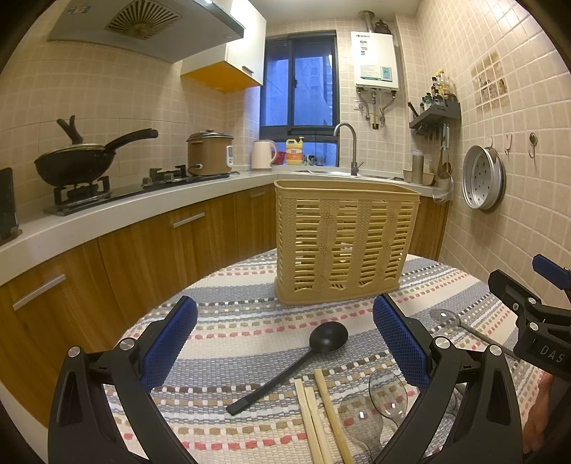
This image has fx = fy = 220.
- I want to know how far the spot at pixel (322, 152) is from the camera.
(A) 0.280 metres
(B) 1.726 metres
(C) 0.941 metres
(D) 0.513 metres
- (B)
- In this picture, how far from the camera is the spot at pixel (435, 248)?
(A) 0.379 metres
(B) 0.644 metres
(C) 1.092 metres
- (C)
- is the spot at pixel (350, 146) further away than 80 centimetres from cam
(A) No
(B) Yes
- (B)
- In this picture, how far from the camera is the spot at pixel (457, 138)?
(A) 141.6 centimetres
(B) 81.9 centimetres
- (B)
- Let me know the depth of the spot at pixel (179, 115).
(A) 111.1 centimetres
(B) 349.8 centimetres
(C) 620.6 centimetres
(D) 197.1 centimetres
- (A)
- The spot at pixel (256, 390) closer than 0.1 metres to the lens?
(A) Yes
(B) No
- (B)
